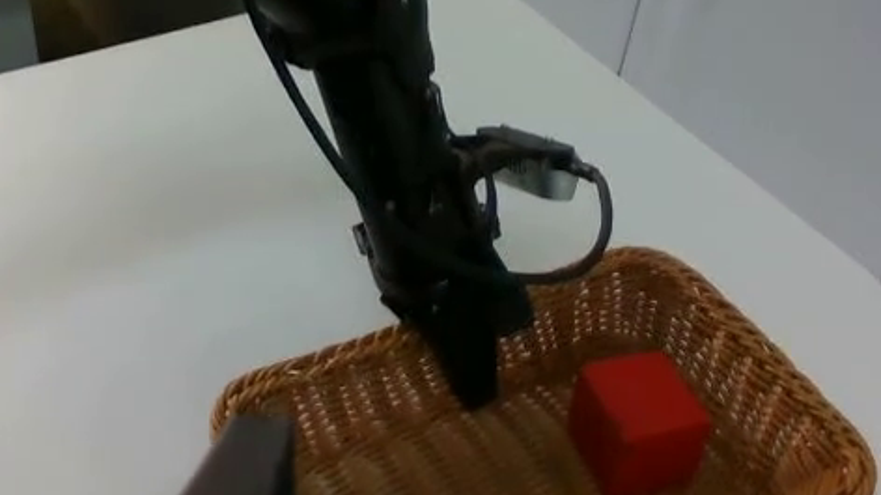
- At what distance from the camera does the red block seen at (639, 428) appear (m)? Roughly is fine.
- 0.59 m
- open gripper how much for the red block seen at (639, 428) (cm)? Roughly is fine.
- 7 cm
